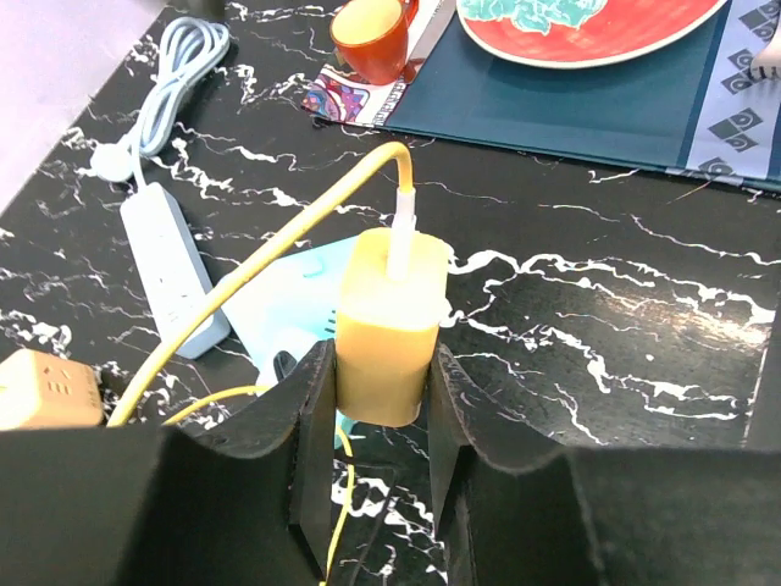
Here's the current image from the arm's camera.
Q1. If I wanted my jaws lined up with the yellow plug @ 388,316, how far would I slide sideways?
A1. Right by 0.1 cm

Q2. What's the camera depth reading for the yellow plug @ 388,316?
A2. 11.6 cm

